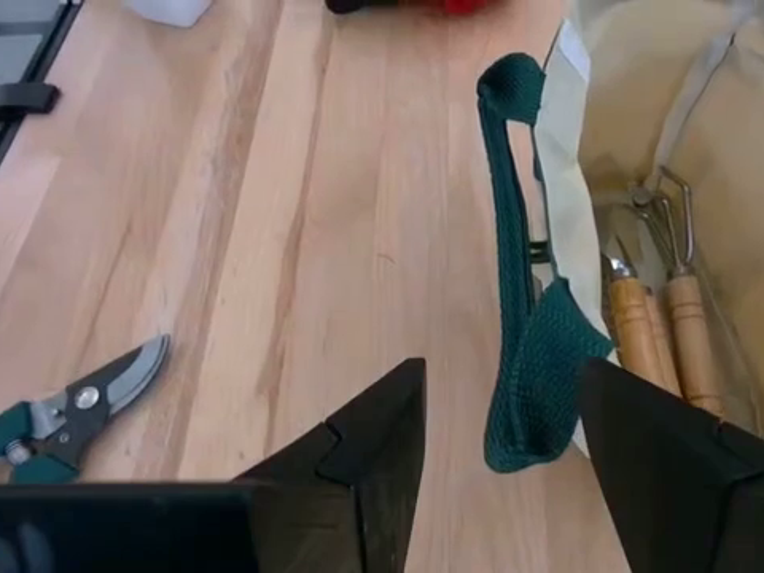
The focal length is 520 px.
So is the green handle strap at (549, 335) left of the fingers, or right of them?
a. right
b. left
a.
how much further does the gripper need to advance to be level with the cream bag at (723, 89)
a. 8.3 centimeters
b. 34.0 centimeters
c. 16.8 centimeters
c.
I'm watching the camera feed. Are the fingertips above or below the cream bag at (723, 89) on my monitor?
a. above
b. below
b.
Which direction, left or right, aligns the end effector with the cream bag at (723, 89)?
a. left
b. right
b.
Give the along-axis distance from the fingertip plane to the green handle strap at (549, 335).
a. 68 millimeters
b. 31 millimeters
b.
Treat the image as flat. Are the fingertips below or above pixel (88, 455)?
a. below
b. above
b.
